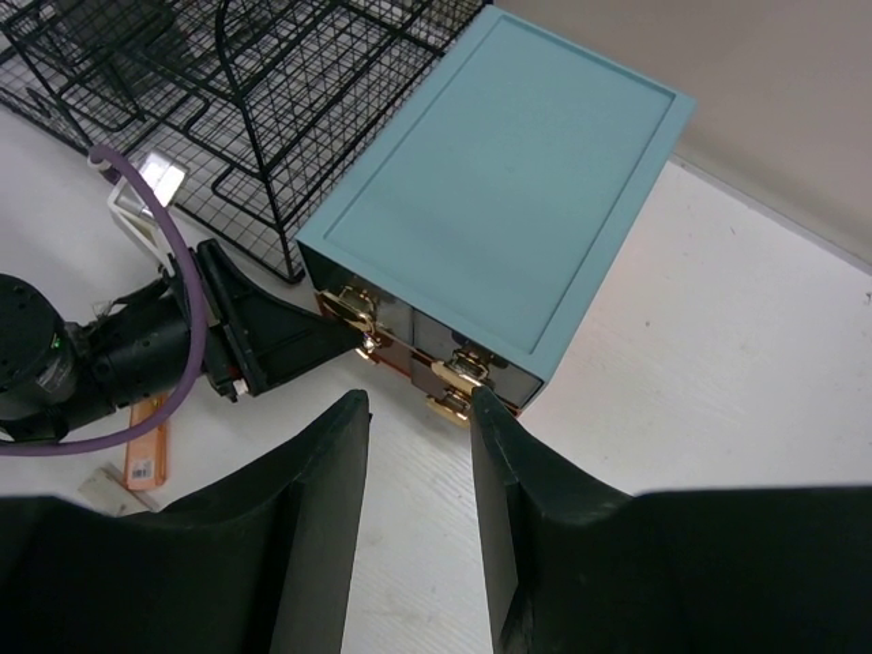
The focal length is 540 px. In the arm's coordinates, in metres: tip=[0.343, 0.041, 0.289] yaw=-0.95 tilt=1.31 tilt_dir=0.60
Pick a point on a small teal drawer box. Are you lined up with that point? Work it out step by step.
Small teal drawer box: at (465, 244)
Going straight down, the gripper lands at: (405, 511)
Offset right in the picture ≈ 0.029 m
Offset up in the picture ≈ 0.130 m
Picture right, in the arm's axes = (cos(yaw), sin(yaw)) = (cos(-0.95), sin(-0.95)) = (0.582, -0.813)
Picture up, in the arm's axes = (-sin(yaw), cos(yaw)) = (0.813, 0.582)
Move = offset right × picture right + offset up × picture up = 0.029 × (0.582, -0.813) + 0.130 × (0.813, 0.582) = (0.123, 0.052) m
Target = tip + move = (0.343, 0.041) + (0.123, 0.052) = (0.466, 0.093) m
Distance to move = √(0.123² + 0.052²) = 0.134 m
Lined up (within 0.02 m)? 0.134 ≥ 0.02, so no
